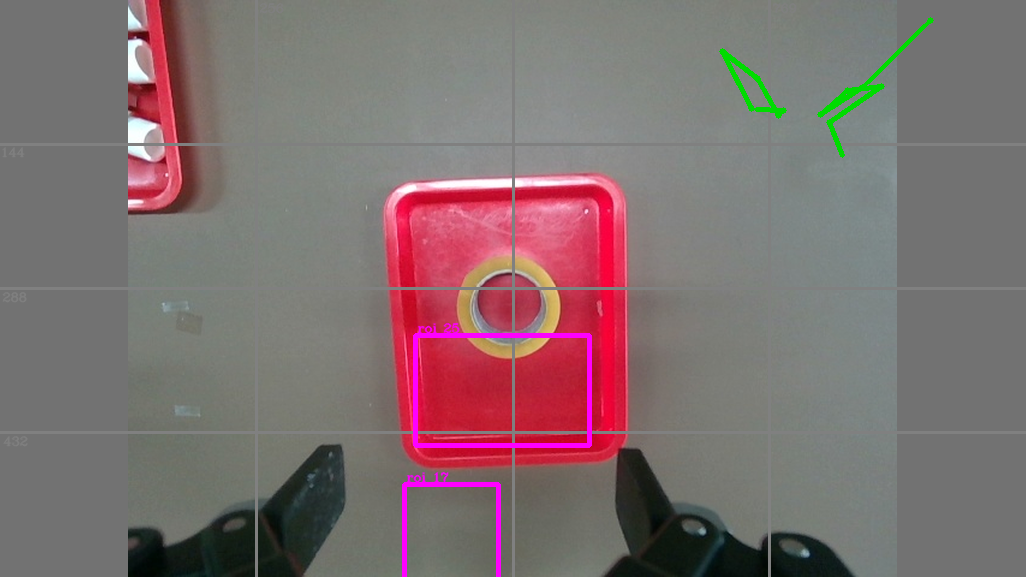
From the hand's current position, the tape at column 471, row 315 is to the left.
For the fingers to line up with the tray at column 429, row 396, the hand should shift 92 millimeters to the left.
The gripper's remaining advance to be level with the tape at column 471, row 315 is 352 millimeters.
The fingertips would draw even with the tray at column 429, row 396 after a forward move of 395 millimeters.
